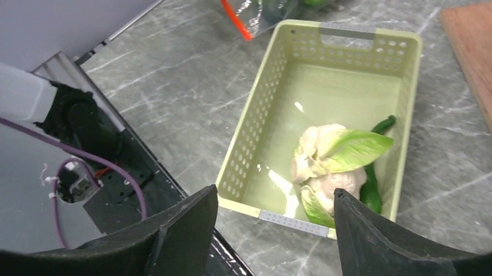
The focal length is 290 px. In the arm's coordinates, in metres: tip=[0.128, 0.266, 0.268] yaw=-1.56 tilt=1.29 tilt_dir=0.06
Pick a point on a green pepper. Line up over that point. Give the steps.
Green pepper: at (369, 194)
Spot straight below the gripper: (316, 248)
Offset right in the picture ≈ 0.074 m
Offset up in the picture ≈ 0.059 m
Picture right, in the arm's axes = (cos(yaw), sin(yaw)) = (cos(-1.56), sin(-1.56)) = (0.011, -1.000)
Picture up, in the arm's axes = (-sin(yaw), cos(yaw)) = (1.000, 0.011)
Move = offset right * picture right + offset up * picture up = 0.074 * (0.011, -1.000) + 0.059 * (1.000, 0.011) = (0.060, -0.073) m
New position = tip + move = (0.128, 0.266) + (0.060, -0.073) = (0.188, 0.193) m
Distance to move = sqrt(0.060^2 + (-0.073)^2) = 0.094 m
Lined up before moving (within 0.02 m)? 0.094 >= 0.02, so no
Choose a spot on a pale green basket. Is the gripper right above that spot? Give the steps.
Pale green basket: at (327, 83)
Spot straight below the gripper: (316, 248)
Offset right in the picture ≈ 0.032 m
Offset up in the picture ≈ 0.260 m
Picture right, in the arm's axes = (cos(yaw), sin(yaw)) = (cos(-1.56), sin(-1.56)) = (0.011, -1.000)
Picture up, in the arm's axes = (-sin(yaw), cos(yaw)) = (1.000, 0.011)
Move = offset right * picture right + offset up * picture up = 0.032 * (0.011, -1.000) + 0.260 * (1.000, 0.011) = (0.260, -0.029) m
New position = tip + move = (0.128, 0.266) + (0.260, -0.029) = (0.388, 0.237) m
Distance to move = sqrt(0.260^2 + (-0.029)^2) = 0.262 m
Lined up (within 0.02 m)? 0.262 >= 0.02, so no
